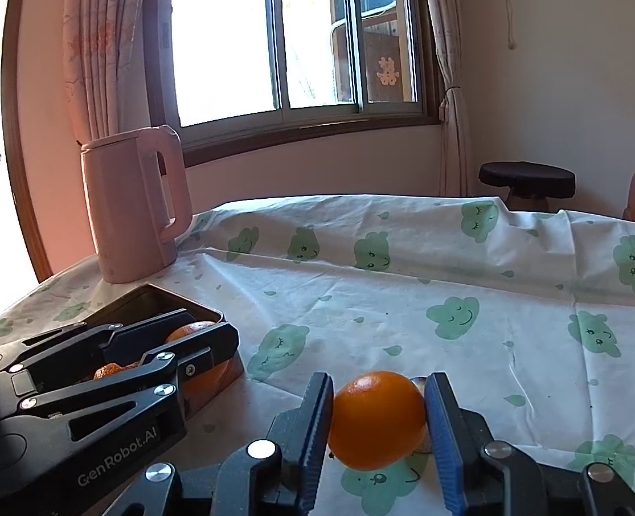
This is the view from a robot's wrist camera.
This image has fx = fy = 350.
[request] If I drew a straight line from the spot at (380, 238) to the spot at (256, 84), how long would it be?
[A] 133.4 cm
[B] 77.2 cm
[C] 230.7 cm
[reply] A
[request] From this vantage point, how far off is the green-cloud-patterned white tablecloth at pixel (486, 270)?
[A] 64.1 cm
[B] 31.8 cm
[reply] B
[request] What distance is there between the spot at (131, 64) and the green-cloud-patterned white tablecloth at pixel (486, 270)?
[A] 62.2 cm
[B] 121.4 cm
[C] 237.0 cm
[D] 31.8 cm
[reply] B
